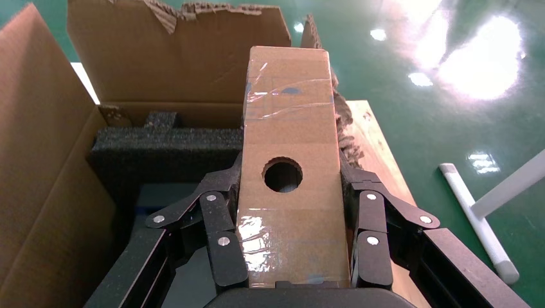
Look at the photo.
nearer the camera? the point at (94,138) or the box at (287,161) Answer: The box at (287,161)
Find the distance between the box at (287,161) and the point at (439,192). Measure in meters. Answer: Around 1.393 meters
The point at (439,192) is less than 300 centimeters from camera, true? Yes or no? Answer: Yes
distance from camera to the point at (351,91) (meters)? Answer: Around 1.620 meters
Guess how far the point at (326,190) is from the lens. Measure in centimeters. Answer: Around 13.1 centimeters
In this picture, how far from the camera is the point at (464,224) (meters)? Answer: Around 1.214 meters
